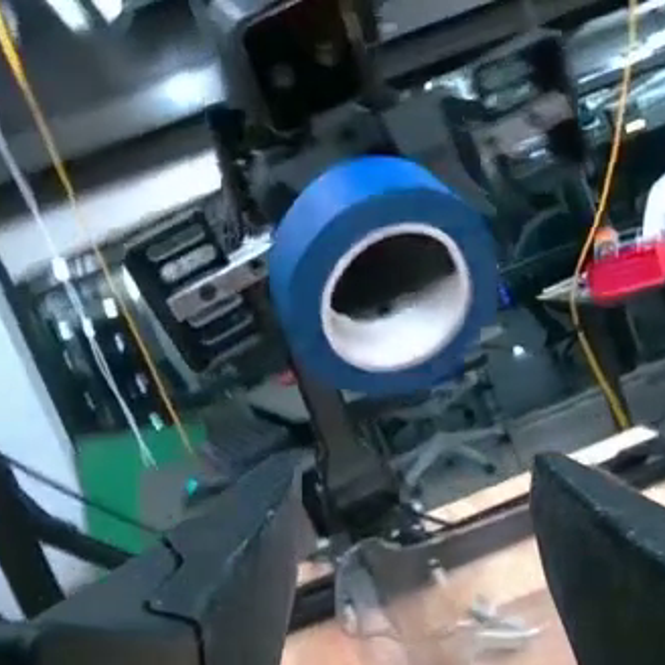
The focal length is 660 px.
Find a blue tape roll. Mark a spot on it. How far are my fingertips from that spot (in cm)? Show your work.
Where the fingertips would meet: pixel (427, 479), depth: about 10.9 cm
Blue tape roll: pixel (376, 201), depth: about 16.1 cm
Ahead = object depth - fingertip depth = 16.1 - 10.9 = 5.2 cm
Right of the fingertips: about -0.8 cm
Down from the fingertips: about -5.9 cm
Straight-line distance = sqrt(ahead^2 + right^2 + down^2) = sqrt(5.2^2 + (-0.8)^2 + (-5.9)^2) = 7.9 cm
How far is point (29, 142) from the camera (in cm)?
344.7
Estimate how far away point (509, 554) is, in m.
0.727
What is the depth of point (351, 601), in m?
0.718
